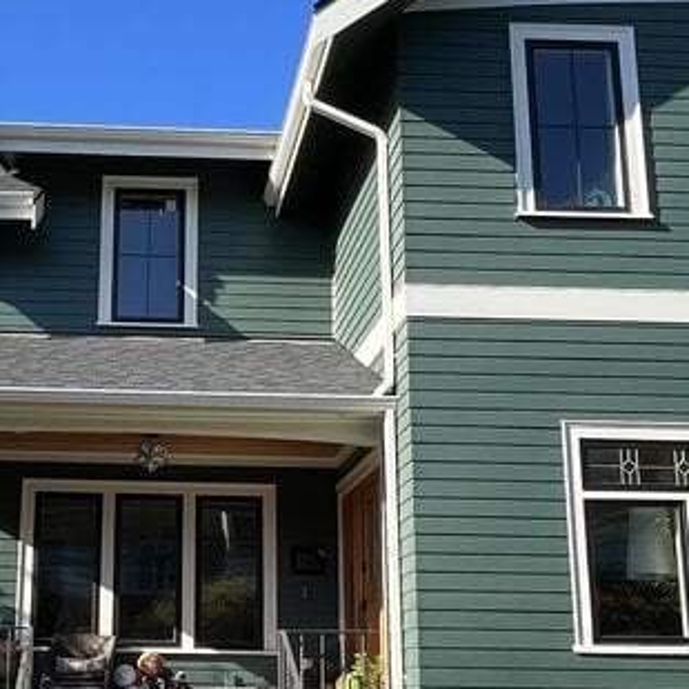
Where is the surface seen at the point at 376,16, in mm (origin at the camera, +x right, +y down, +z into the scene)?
(230, -2269, 8756)

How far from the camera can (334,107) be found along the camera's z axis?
974 cm

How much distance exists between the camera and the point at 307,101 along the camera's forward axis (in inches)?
373

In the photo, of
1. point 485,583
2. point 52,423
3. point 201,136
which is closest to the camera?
point 485,583

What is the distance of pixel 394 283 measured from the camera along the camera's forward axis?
8.78m

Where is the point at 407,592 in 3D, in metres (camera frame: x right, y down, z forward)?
(0.41, 1.62, 8.06)

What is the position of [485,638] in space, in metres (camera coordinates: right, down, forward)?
(0.90, 1.87, 7.82)

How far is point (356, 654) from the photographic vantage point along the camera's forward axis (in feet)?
34.4

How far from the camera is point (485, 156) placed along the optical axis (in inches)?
344

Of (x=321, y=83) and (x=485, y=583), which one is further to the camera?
(x=321, y=83)

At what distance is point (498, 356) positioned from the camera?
329 inches

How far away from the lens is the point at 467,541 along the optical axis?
7.99 metres

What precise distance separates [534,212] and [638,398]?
4.85ft

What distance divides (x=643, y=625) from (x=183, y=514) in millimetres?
4528

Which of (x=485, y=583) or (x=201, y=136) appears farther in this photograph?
(x=201, y=136)

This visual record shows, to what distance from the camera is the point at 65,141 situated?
11.6 metres

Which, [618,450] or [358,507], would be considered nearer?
[618,450]

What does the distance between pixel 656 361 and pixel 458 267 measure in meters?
1.49

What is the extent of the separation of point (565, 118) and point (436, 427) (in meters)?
2.50

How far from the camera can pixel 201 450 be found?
10.7 metres

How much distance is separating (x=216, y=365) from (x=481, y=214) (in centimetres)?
266

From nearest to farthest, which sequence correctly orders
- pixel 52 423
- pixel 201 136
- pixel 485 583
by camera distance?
1. pixel 485 583
2. pixel 52 423
3. pixel 201 136

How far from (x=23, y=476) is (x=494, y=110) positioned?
5188mm
